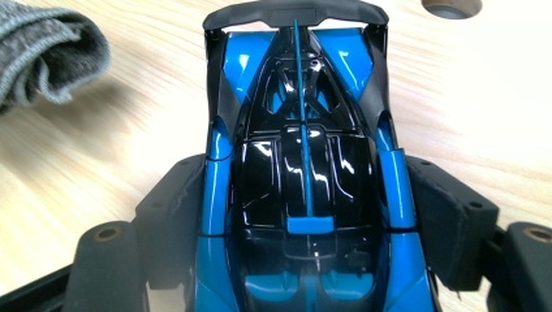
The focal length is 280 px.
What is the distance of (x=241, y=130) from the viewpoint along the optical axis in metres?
0.085

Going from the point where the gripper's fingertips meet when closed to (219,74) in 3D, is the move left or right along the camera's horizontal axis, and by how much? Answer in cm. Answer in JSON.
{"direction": "left", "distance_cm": 2.7}

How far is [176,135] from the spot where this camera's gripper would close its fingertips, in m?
0.123

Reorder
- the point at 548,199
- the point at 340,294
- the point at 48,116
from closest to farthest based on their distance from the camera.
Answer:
the point at 340,294 < the point at 548,199 < the point at 48,116

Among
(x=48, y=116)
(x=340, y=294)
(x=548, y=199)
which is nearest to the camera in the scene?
(x=340, y=294)

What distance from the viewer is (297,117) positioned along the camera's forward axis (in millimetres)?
84

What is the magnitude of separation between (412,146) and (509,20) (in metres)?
0.156

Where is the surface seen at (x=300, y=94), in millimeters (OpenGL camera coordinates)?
(7, 18, -85)

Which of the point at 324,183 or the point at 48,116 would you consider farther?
the point at 48,116

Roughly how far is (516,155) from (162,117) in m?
0.237

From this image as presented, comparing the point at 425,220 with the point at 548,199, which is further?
the point at 548,199

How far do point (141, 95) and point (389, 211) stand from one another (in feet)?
0.707

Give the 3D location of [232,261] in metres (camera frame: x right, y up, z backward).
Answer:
(-0.012, -0.029, -0.076)

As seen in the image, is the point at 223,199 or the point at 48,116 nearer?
the point at 223,199

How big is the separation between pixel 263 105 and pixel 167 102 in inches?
6.27

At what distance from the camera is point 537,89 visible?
0.193 m

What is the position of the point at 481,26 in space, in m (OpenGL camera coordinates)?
(0.168, 0.106, -0.230)

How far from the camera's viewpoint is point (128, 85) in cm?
23.6

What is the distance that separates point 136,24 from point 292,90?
267 mm

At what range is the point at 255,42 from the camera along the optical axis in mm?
91

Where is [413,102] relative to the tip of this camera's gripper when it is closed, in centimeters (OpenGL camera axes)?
(8.8, 4.4, -8.5)

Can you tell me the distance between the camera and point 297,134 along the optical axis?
0.270 feet

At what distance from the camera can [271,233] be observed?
0.258 ft

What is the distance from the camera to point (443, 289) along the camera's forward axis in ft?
0.420

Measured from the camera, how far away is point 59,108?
0.230 metres

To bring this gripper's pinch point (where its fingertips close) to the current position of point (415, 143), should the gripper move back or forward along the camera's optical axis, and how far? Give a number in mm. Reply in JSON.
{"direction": "forward", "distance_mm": 68}
